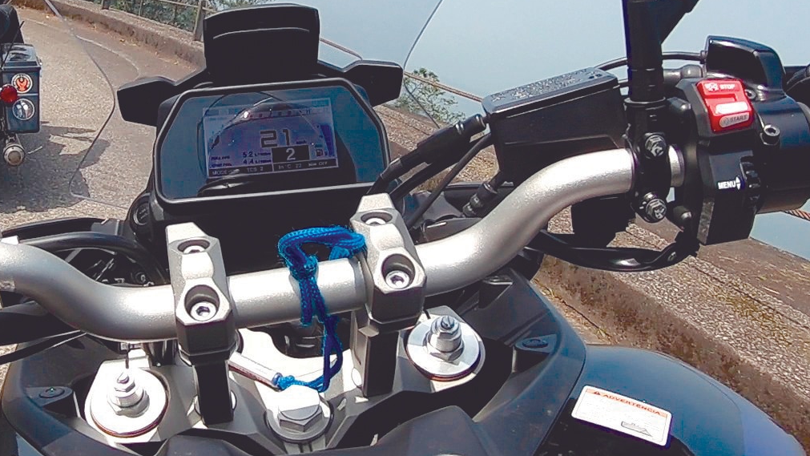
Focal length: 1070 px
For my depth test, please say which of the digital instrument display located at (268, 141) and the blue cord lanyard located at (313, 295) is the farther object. The digital instrument display is further away.
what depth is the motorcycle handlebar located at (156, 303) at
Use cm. I'd estimate 61.8 cm.
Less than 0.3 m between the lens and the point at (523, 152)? nope
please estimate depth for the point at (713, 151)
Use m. I'd estimate 0.615 m.
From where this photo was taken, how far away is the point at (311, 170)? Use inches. I'd estimate 31.5 in.
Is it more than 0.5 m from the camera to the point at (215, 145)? yep
